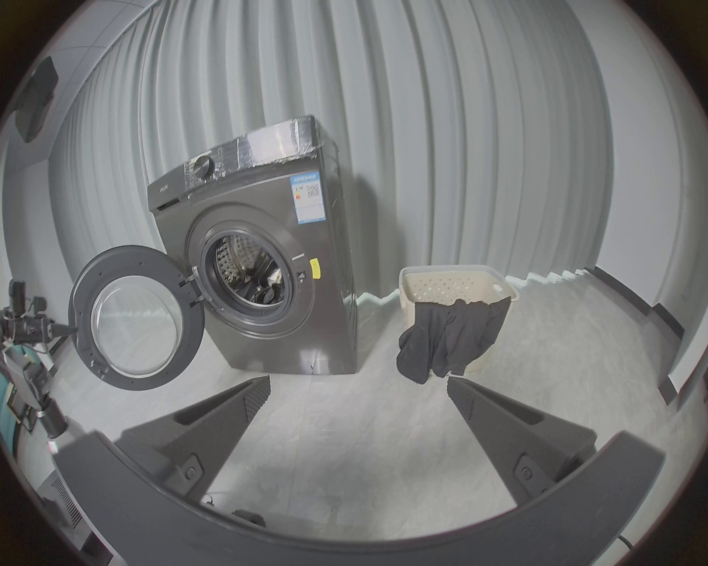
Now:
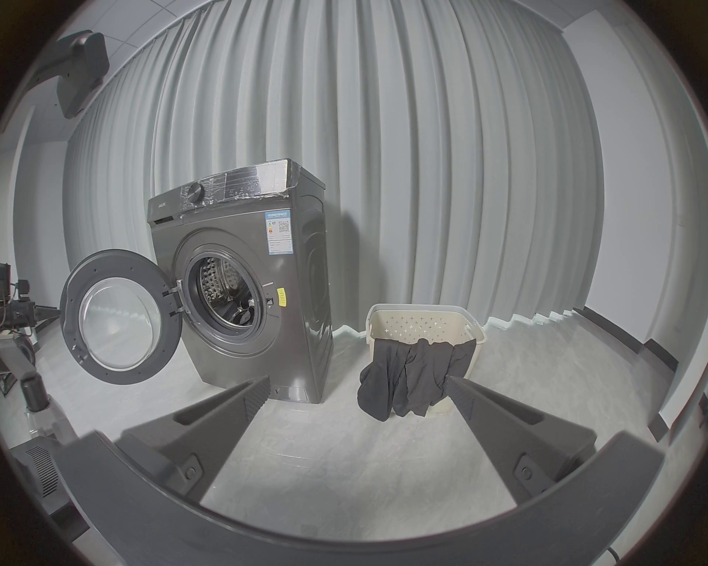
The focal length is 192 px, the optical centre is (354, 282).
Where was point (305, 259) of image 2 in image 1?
[334, 225]
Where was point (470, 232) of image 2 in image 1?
[487, 191]
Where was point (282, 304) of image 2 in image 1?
[316, 276]
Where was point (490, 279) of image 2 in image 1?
[508, 238]
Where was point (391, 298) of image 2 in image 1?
[413, 262]
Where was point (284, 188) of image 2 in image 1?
[311, 148]
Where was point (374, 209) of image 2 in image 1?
[389, 170]
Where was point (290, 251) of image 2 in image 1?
[322, 217]
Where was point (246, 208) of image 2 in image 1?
[266, 175]
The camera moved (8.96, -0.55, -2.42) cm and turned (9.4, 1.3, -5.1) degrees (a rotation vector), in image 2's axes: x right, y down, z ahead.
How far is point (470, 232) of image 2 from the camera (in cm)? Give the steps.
Match in image 1: (487, 191)
Lens distortion: too large to triangulate
Estimated depth ≈ 94.1 cm
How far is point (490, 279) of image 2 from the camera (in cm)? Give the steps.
Match in image 1: (508, 238)
Lens distortion: too large to triangulate
Estimated depth ≈ 102.9 cm
